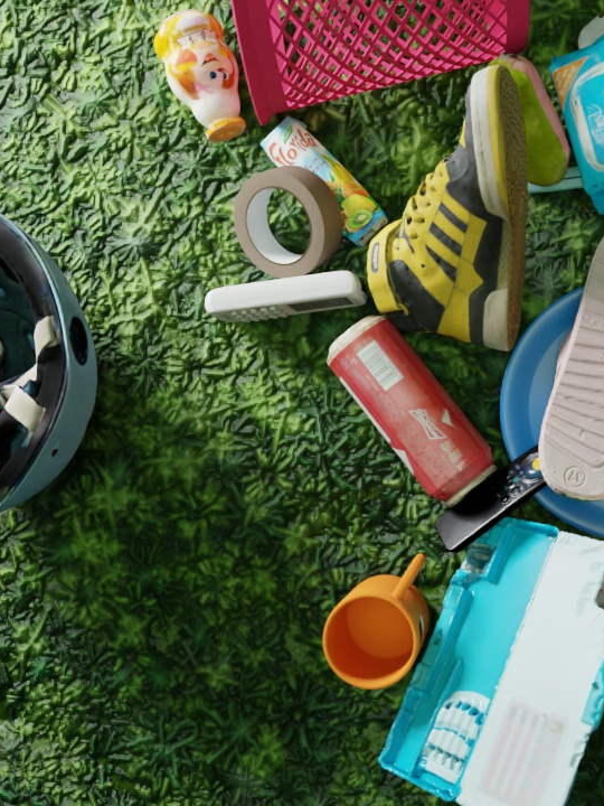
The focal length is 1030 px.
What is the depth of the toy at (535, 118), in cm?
84.8
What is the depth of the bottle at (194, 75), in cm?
90.4
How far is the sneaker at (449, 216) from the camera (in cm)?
83.0
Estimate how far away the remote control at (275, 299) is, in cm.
89.6
